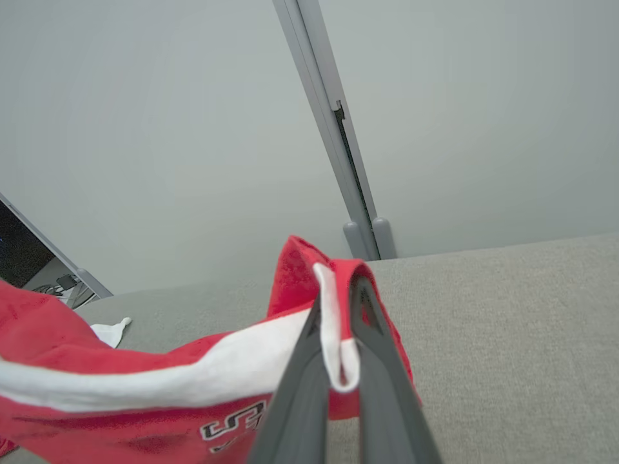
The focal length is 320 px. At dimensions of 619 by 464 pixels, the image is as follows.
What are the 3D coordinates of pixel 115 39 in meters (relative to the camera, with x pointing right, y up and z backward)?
(-0.364, 0.362, -0.619)

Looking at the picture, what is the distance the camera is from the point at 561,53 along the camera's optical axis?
0.454 metres

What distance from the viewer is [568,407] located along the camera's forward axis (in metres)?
0.212

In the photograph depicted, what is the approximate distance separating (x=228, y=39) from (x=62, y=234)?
864 mm

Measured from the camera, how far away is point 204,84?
63.3cm

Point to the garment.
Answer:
[120,379]

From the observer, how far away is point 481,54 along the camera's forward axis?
1.589ft

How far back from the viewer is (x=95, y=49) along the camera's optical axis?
639mm

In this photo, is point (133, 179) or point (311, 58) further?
point (133, 179)

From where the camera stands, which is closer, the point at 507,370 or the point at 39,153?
the point at 507,370

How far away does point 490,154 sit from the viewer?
1.903ft

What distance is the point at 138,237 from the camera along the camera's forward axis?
972mm

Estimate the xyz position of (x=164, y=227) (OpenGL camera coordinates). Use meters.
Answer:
(-0.398, 0.012, -0.921)

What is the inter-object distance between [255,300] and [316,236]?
15.13 inches

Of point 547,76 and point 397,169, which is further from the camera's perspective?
point 397,169

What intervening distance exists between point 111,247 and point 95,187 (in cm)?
23.2

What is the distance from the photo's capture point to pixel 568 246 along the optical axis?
0.342 m

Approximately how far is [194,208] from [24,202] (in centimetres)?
56.8
